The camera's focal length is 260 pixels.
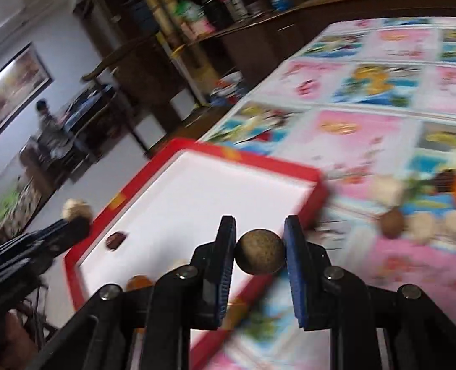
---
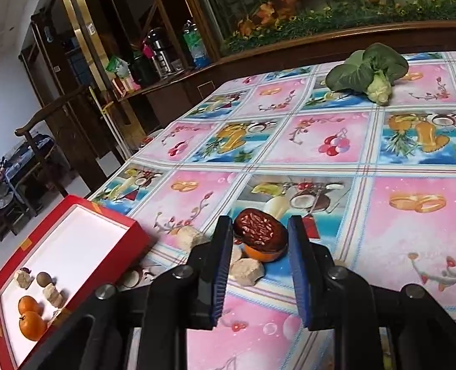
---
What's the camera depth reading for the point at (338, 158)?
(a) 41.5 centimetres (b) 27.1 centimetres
(b)

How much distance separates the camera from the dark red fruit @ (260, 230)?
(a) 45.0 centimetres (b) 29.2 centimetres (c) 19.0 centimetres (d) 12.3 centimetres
(d)

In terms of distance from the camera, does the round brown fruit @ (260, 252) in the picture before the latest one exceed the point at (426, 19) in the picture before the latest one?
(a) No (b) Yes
(a)

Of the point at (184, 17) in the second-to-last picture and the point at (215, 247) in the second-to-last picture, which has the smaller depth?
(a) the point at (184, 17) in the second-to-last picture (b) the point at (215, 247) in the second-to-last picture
(b)

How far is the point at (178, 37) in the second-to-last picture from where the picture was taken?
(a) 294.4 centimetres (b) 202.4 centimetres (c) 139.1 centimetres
(b)

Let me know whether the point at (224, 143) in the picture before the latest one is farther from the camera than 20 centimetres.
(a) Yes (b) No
(a)

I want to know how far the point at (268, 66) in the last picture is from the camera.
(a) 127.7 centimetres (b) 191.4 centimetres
(a)

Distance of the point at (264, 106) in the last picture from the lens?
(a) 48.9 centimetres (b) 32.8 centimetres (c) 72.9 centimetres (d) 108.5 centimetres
(a)

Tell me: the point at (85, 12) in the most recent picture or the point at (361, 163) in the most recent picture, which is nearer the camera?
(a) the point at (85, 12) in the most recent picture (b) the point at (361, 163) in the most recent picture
(b)

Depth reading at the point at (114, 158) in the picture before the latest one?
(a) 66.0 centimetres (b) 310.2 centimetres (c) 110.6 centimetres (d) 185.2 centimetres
(b)

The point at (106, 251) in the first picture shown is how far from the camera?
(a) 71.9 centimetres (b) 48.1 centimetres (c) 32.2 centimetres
(c)

